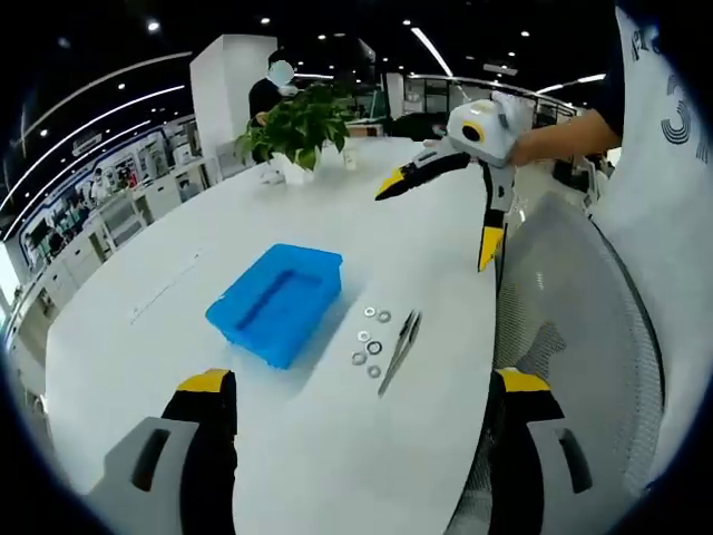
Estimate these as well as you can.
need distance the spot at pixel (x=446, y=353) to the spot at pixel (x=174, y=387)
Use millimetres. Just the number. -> 350
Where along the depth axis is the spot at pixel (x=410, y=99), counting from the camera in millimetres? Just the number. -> 5066
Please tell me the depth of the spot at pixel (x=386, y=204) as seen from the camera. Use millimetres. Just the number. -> 572
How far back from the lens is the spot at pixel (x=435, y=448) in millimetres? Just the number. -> 162
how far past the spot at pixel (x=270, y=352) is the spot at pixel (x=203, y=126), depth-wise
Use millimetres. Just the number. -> 2123
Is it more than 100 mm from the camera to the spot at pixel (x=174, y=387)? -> yes
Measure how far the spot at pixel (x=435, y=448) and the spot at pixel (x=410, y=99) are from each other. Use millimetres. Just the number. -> 6943
